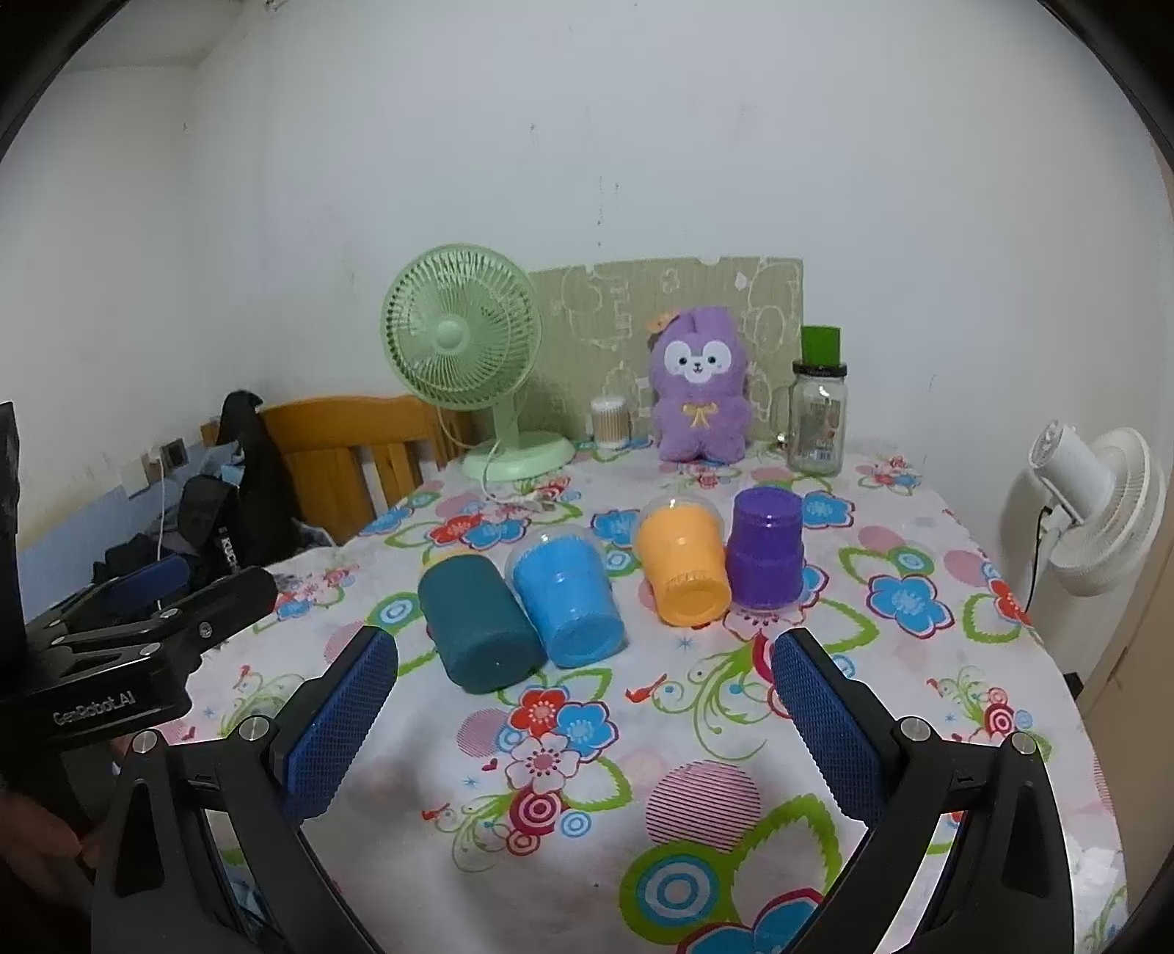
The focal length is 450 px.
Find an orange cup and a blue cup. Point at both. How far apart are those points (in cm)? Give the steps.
Orange cup: at (683, 562), depth ≈ 30.2 cm
Blue cup: at (569, 602), depth ≈ 27.6 cm
Difference across the image ≈ 8.0 cm
Depth difference = 30.2 − 27.6 = 2.6 cm
Total distance = √(difference across the image² + depth difference²) = √(8.0² + 2.6²) = 8.4 cm
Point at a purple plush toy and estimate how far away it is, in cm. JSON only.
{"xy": [701, 390], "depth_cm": 56.5}
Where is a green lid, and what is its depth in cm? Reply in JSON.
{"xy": [822, 346], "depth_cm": 46.1}
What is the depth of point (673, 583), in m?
0.296
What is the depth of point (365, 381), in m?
0.811
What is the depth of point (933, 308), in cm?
49.0
